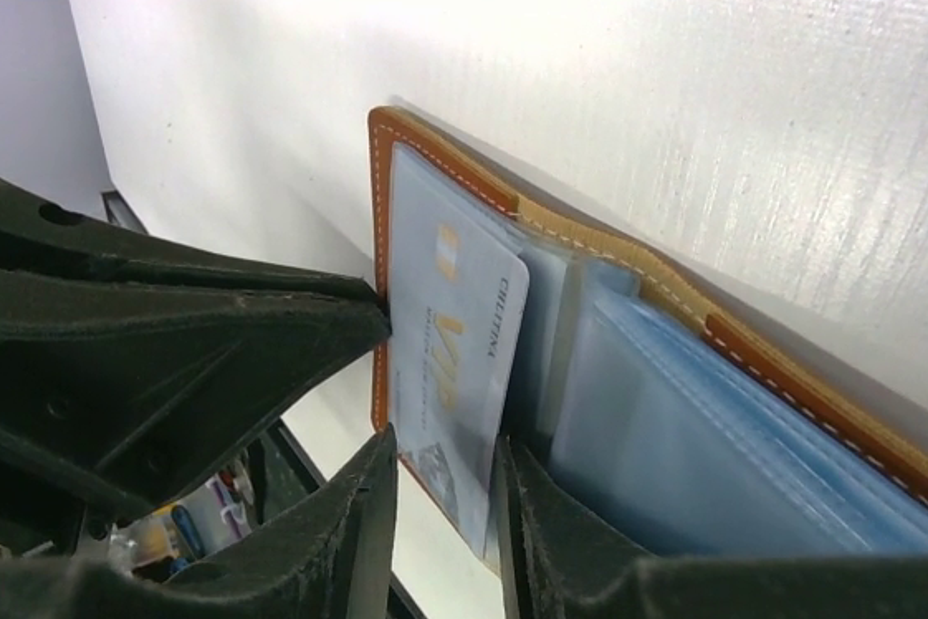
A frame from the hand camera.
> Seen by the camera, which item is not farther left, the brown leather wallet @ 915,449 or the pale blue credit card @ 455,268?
the brown leather wallet
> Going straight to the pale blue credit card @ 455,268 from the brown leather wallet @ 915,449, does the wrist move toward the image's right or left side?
left
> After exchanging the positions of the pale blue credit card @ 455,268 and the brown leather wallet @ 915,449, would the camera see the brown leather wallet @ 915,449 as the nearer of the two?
no
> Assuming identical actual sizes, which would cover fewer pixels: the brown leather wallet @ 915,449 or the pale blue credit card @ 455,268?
the pale blue credit card
